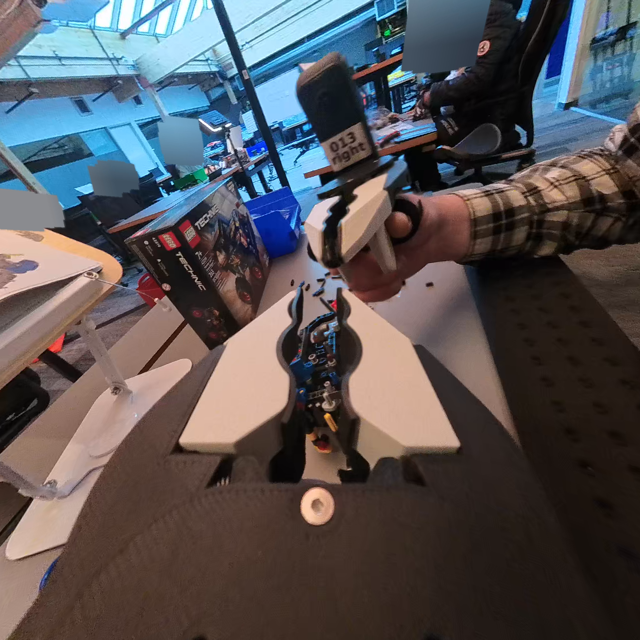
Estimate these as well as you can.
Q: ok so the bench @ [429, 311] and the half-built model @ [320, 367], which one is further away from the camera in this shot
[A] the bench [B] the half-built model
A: A
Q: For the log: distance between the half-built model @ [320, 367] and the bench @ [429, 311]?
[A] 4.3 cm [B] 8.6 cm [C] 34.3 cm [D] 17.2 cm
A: D
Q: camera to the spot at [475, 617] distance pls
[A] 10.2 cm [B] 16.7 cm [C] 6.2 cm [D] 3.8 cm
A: D
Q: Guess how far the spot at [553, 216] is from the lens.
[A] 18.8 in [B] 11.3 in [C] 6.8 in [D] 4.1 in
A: B
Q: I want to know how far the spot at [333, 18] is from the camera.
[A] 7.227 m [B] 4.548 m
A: B
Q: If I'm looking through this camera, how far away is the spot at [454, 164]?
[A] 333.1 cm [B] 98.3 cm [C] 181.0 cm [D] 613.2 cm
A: C
